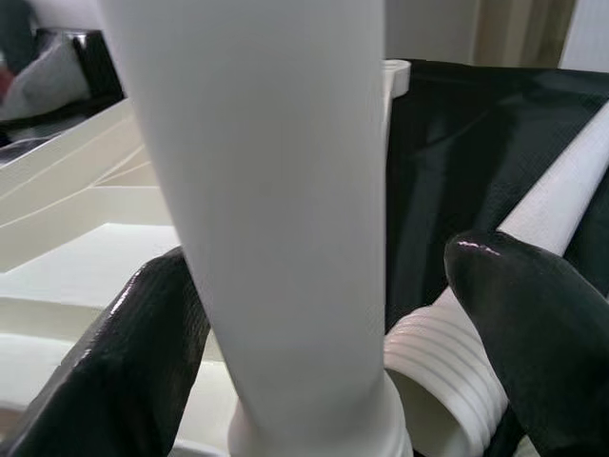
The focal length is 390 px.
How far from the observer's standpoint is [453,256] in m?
0.09

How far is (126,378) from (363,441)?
5.2 centimetres

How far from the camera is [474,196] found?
26.7 cm

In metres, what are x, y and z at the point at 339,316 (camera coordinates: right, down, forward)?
(0.006, 0.016, 0.066)

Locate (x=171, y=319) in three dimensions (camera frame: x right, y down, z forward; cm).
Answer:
(-2.3, 1.7, 6.5)

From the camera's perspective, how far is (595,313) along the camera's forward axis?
6.1 cm

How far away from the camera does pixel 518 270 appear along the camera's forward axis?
0.07 meters

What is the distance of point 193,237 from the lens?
0.06 m

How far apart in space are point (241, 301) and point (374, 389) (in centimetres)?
3.6

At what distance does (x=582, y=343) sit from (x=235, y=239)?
0.06 m

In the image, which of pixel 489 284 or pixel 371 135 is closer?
pixel 371 135

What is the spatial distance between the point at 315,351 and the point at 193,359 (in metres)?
0.02

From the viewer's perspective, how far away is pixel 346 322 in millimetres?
67

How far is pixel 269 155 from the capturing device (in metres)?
0.05

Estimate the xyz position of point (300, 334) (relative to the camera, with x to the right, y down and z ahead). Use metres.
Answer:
(-0.001, 0.019, 0.065)

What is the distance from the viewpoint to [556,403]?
63 mm

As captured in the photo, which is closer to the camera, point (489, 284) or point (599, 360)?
point (599, 360)

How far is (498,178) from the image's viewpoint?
0.29 metres

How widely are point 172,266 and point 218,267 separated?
0.043ft

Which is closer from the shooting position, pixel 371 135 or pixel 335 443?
pixel 371 135

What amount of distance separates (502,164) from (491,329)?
26.7cm
